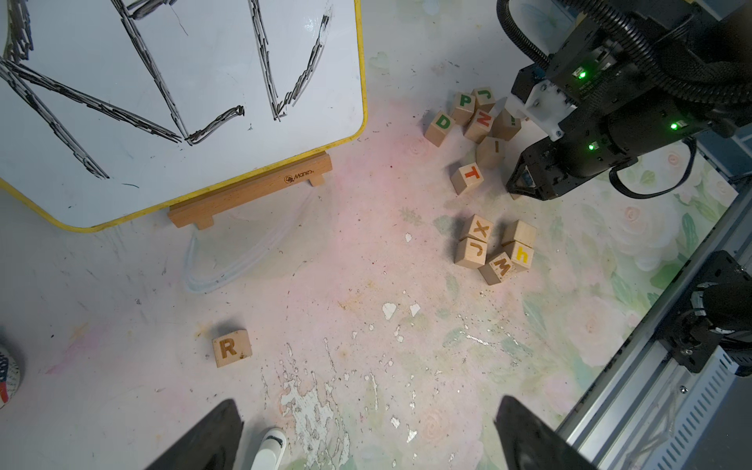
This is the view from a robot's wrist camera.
- If the pale wooden block located at (466,178) switched sides relative to the gripper, would it end up on the camera's right?
- No.
- Pushing the wooden stand located at (194,211) from its left side in the image, would it travel toward the middle or the edge of the photo?
- The middle.
